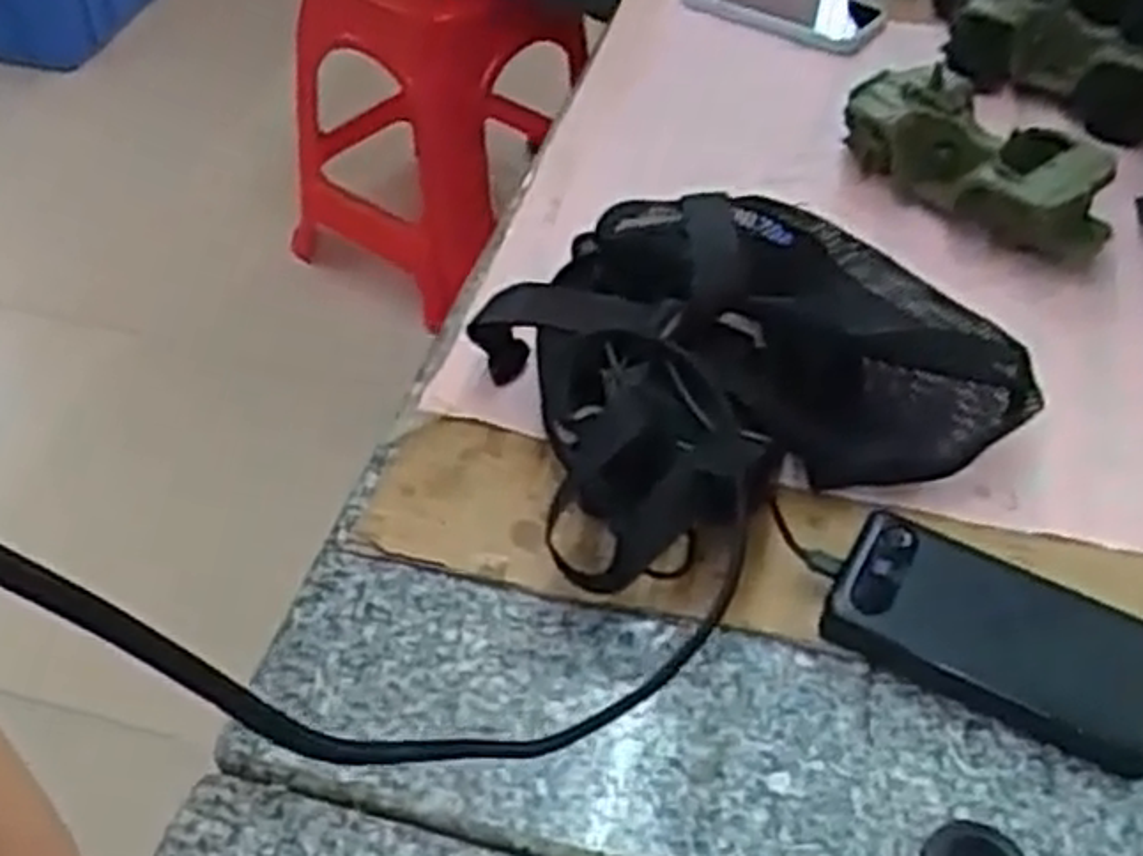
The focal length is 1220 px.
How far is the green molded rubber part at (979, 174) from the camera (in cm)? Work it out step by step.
Endpoints: (848, 94), (1110, 229)
Actual span ≈ 19.7 cm
Apparent span = √((1110 − 848)² + (229 − 94)²) = 295 px
Distance from the camera = focal length × actual span ÷ apparent span = 1220 × 19.7 ÷ 295 = 81.5 cm
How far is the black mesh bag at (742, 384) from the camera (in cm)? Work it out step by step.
Endpoints: (552, 518), (1028, 351)
Actual span ≈ 27.2 cm
Apparent span = √((1028 − 552)² + (518 − 351)²) = 504 px
Distance from the camera = focal length × actual span ÷ apparent span = 1220 × 27.2 ÷ 504 = 65.8 cm
